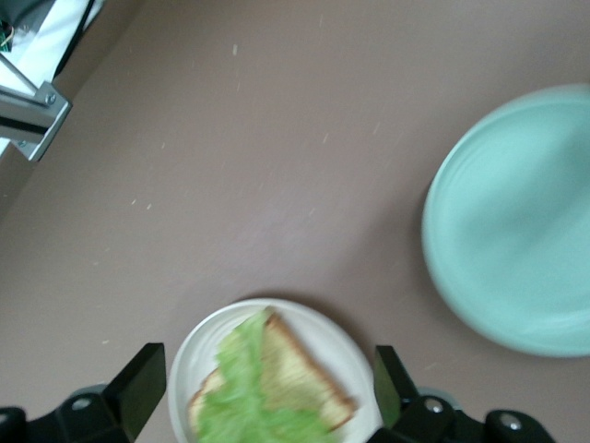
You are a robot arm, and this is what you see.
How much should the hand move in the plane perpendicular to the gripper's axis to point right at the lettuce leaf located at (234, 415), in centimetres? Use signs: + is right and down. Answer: (-4.3, +12.5)
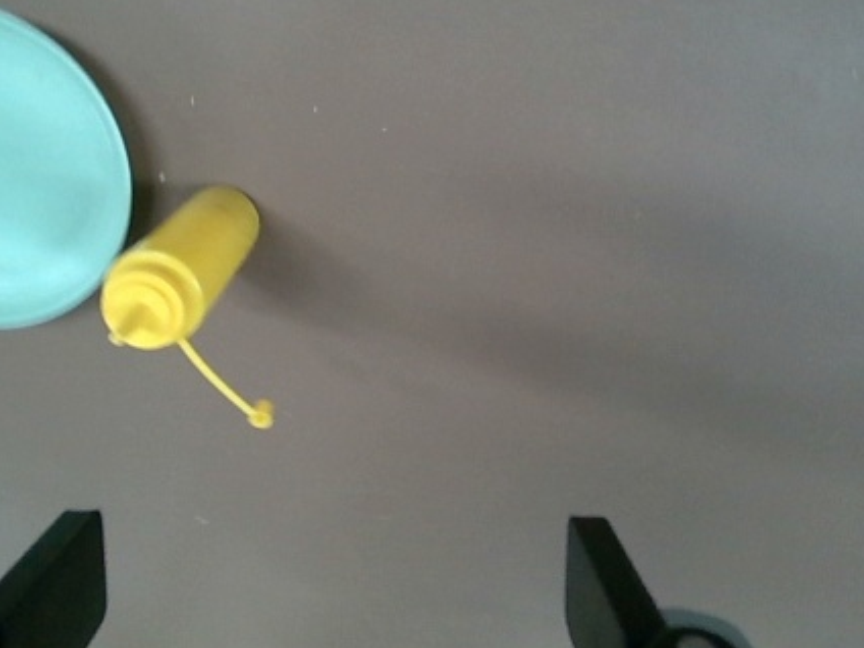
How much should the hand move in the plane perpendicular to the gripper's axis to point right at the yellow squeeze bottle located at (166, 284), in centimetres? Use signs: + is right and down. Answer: (-8.9, -2.1)
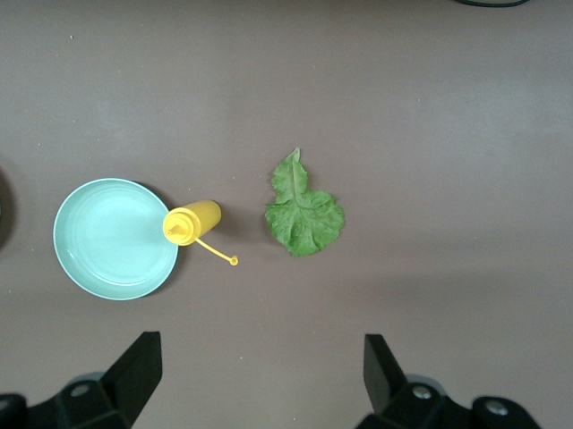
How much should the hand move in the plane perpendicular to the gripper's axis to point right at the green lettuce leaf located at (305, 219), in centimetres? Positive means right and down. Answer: (+4.2, -0.9)
